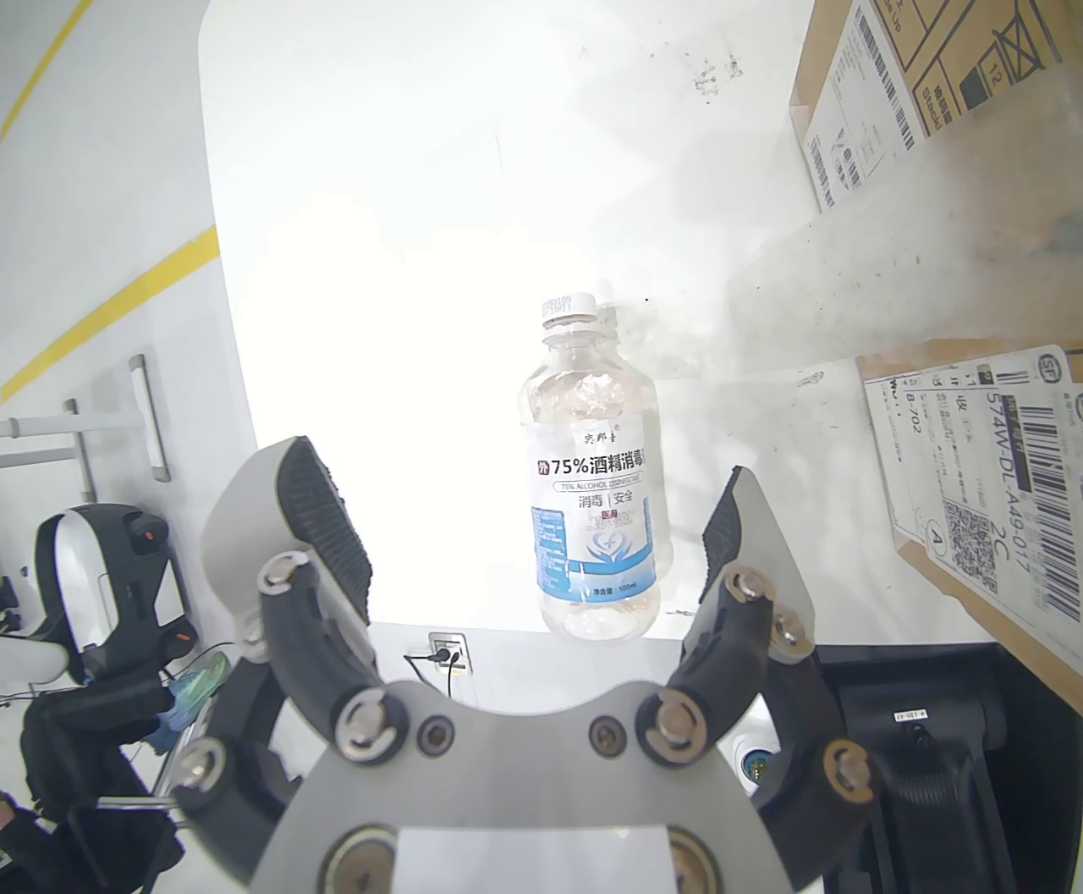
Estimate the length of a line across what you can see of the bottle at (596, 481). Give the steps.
Physical size: about 17.4 cm
Opposite edges: (577, 293), (612, 640)
Size in pixels = sqrt((612 - 577)^2 + (640 - 293)^2) = 349 px
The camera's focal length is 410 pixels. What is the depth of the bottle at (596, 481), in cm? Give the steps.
Depth = focal length * physical size / size in pixels = 410 * 17.4 / 349 = 20.4 cm
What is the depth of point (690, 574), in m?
0.241
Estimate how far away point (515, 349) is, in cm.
26.0
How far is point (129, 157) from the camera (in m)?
1.279
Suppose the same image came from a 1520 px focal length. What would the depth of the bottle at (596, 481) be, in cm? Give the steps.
Depth = focal length * physical size / size in pixels = 1520 * 17.4 / 349 = 75.8 cm
